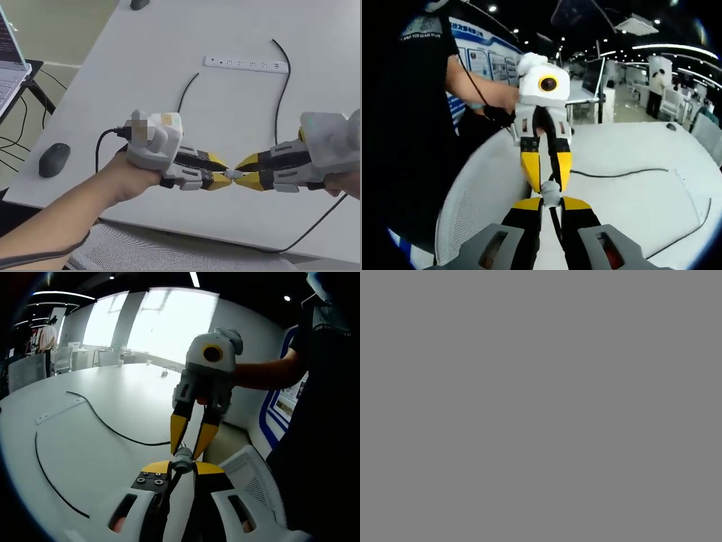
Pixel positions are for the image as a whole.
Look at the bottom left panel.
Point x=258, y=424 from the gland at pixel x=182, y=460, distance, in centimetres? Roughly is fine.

233 centimetres

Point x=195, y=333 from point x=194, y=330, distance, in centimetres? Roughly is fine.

8 centimetres

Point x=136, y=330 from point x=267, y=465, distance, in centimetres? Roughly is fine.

335 centimetres

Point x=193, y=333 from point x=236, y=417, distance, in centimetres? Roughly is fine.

203 centimetres

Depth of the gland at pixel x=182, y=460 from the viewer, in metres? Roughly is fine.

0.11 metres

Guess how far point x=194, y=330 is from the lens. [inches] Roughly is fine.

83 inches

